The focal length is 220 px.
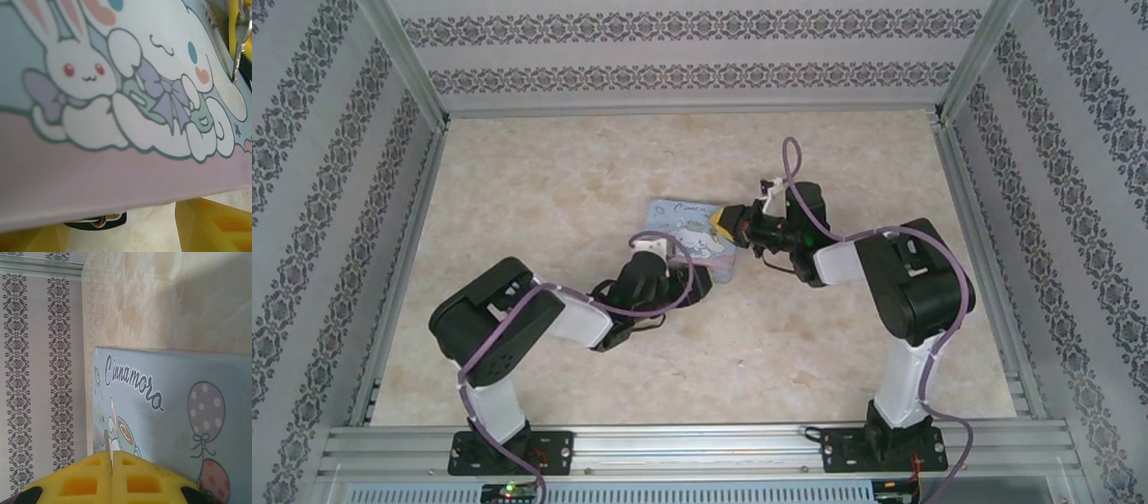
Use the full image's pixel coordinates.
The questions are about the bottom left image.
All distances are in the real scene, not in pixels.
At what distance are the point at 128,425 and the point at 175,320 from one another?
0.124 m

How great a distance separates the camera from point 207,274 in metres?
0.168

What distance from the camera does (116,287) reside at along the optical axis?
365 millimetres

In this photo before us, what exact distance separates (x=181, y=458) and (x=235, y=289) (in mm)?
119

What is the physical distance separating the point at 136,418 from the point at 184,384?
45 mm

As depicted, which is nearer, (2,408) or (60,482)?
(60,482)

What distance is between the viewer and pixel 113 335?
0.388 meters

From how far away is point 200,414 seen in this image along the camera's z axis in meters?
0.071

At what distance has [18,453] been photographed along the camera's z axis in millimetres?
666

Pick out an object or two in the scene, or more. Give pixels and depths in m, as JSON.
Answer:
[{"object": "key", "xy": [107, 441], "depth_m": 0.164}]

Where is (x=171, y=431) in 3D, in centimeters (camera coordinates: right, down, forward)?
(1.7, 2.1, 8.6)

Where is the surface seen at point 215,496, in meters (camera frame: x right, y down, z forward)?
(0.026, 0.035, 0.066)

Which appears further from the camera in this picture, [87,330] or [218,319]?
[87,330]

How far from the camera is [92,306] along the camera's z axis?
0.541 metres

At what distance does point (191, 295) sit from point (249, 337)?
0.069 m

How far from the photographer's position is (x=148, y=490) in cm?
7.4

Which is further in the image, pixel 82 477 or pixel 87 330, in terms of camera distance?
pixel 87 330

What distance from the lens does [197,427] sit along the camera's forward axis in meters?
0.072
